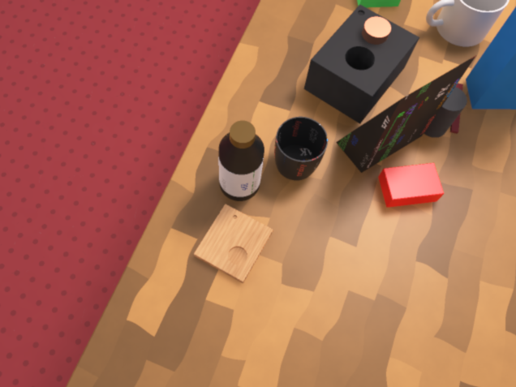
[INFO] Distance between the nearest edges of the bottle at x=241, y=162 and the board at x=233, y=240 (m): 0.012 m
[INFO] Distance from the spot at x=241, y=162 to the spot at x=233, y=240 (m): 0.116 m
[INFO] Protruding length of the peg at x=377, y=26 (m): 0.015 m
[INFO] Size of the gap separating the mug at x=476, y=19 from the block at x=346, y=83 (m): 0.072 m
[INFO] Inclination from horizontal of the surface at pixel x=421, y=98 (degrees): 90 degrees
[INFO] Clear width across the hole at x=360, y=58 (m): 0.042 m
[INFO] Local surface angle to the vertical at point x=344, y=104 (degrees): 0 degrees
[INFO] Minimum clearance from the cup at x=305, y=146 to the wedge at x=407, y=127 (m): 0.037 m
